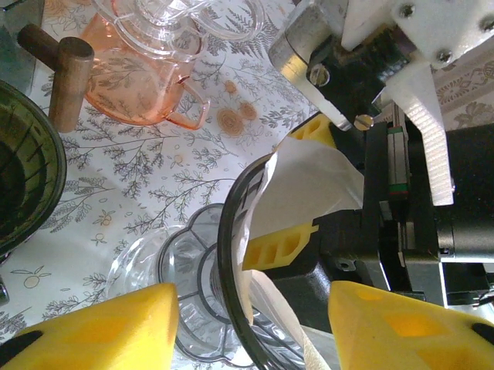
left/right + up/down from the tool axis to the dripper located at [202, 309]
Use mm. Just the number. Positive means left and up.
[28, -63]
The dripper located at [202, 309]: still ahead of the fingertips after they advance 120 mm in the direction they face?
No.
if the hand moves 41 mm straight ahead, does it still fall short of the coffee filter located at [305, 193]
Yes.
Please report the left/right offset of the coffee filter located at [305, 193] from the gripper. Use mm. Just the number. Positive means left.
-25
